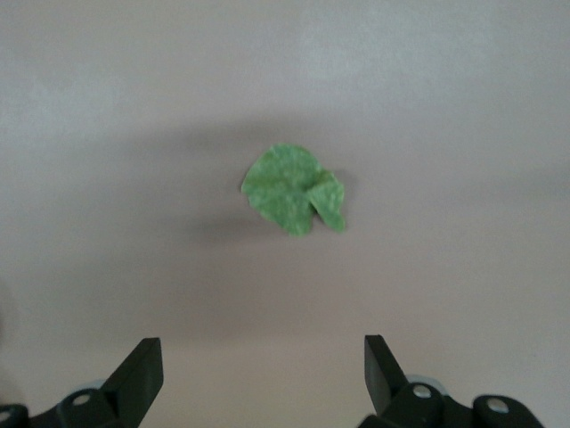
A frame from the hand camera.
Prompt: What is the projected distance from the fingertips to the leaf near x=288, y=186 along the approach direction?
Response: Looks like 25.2 cm.

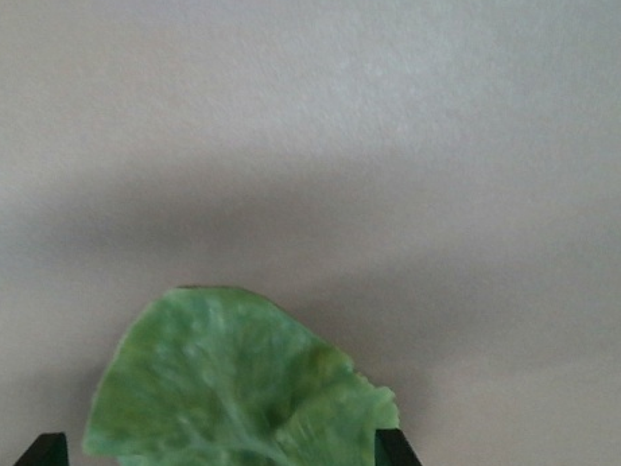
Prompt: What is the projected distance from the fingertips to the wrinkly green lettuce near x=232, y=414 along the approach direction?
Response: Looks like 3.6 cm.

